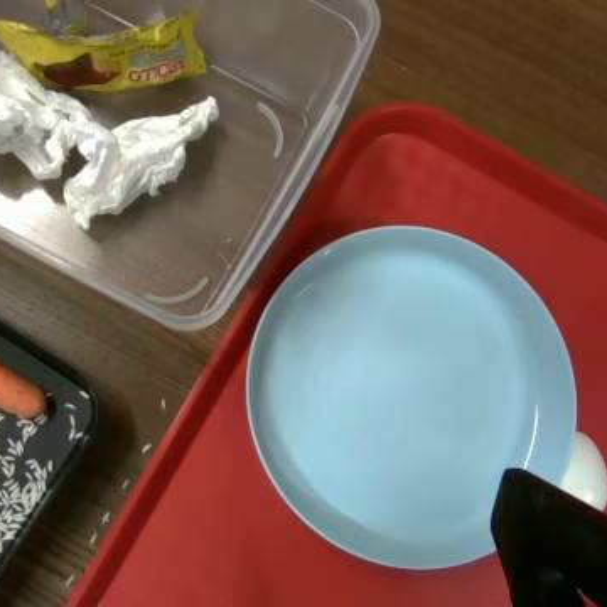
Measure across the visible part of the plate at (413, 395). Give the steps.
Physical size ≈ 18.5 cm
Edges: (297, 512), (520, 278)
Size in the image = √((520 − 297)² + (512 − 278)²) = 323 px
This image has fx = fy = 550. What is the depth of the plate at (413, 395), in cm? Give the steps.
Depth = focal length × physical size / size in the image = 550 × 18.5 / 323 = 31.5 cm
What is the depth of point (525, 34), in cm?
37.7
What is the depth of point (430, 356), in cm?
32.1
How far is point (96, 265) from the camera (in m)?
0.32
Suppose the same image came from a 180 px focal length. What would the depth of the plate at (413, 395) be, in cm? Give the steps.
Depth = focal length × physical size / size in the image = 180 × 18.5 / 323 = 10.3 cm
